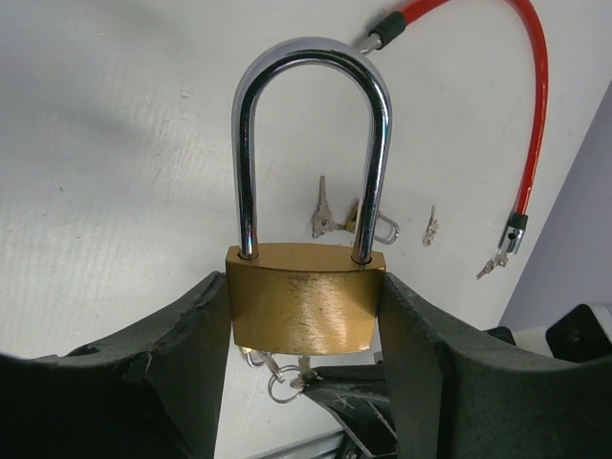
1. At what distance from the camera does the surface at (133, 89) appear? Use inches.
Close to 7.7 in.
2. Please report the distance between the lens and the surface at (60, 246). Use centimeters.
Approximately 20.1 cm.
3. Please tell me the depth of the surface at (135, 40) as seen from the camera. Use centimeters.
Around 18.9 cm.
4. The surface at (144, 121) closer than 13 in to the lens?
yes
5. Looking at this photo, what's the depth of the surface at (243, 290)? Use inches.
Close to 5.3 in.
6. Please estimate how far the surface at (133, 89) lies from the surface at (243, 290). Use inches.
Roughly 5.3 in in a straight line.
